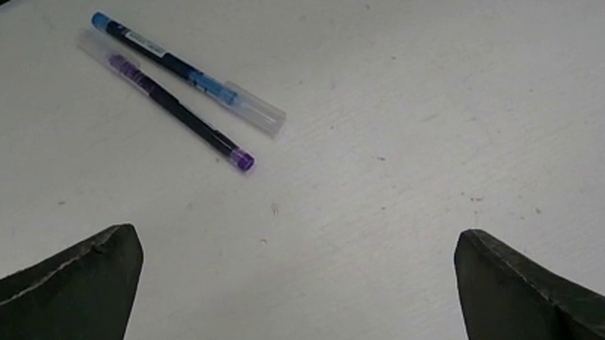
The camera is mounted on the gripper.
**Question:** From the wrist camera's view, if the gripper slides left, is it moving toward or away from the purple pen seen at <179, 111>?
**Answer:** Toward

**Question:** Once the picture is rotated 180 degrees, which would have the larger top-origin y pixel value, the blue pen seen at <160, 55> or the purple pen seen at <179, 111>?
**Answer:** The blue pen

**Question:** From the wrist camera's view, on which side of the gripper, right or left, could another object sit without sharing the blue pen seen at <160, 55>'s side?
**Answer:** Right

